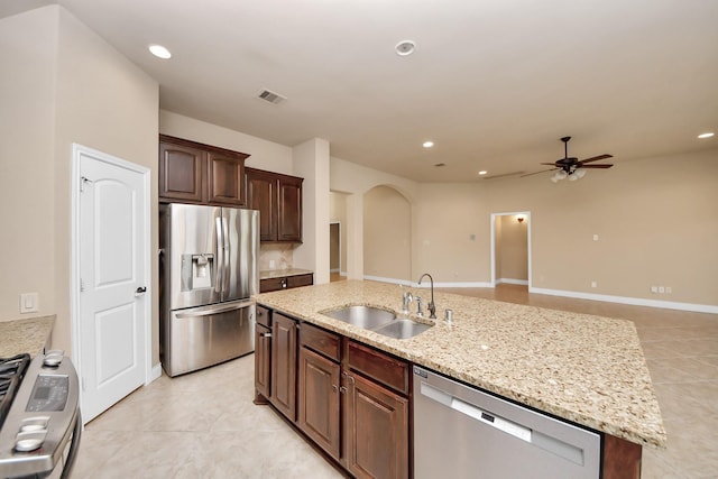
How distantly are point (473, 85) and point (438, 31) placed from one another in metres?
0.93

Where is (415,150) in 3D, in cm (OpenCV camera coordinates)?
(101, -158, 489)

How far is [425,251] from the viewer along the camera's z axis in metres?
7.64

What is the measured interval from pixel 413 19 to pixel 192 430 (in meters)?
3.41

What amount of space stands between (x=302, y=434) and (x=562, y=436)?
1755 mm

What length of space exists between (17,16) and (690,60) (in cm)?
522

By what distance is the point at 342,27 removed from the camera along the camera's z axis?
2.03 meters

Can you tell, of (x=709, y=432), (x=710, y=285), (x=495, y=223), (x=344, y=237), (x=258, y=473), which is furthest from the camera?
(x=344, y=237)

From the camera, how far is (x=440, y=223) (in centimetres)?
764

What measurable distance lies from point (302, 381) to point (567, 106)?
4.05 metres

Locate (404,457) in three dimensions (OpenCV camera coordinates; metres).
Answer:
(0.21, 1.02, 1.28)

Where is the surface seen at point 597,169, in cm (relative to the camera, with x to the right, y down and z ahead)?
(513, -150, 589)

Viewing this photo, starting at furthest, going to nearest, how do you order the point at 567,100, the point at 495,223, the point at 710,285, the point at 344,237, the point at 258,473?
the point at 344,237
the point at 495,223
the point at 710,285
the point at 567,100
the point at 258,473

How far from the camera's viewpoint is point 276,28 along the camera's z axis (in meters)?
2.05

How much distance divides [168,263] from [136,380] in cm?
109

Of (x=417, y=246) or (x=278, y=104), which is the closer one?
(x=278, y=104)

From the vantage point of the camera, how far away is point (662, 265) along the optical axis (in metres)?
5.33

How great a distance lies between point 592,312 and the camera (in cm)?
495

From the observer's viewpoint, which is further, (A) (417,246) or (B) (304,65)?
(A) (417,246)

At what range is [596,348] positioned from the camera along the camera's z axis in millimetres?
1273

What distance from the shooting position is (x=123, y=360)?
7.80 feet

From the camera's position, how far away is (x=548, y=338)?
139 cm

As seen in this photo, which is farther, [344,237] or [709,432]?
[344,237]
